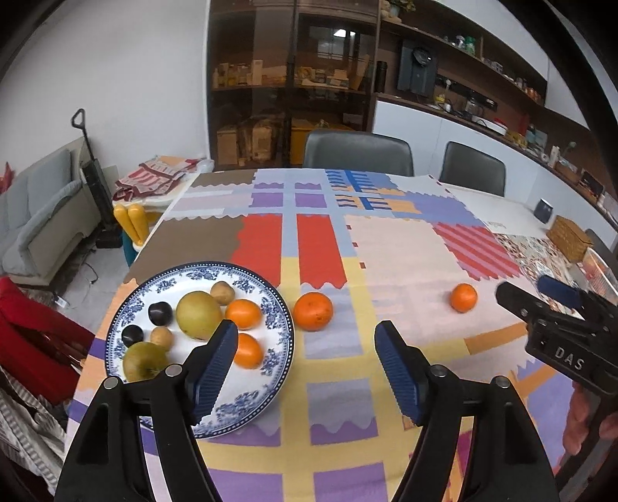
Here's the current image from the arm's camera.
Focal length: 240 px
How far is the patchwork cloth at pixel (386, 247) from the yellow pear at pixel (197, 314)? In cm, please. Reply in plain English.
Answer: It's about 29.2 cm.
Say how far the blue-and-white plate at pixel (270, 370) is from the spot at (134, 105). In cm, please. Reply in plain English.
Answer: It's about 180.1 cm.
What is the distance between the camera and the yellow pear at pixel (197, 314)? In cm, please. Reply in plain English.
Answer: 20.1 cm from the camera.
For this photo, is the patchwork cloth at pixel (386, 247) or the blue-and-white plate at pixel (270, 370) closer to the camera? Reply in plain English.
Answer: Going with the blue-and-white plate.
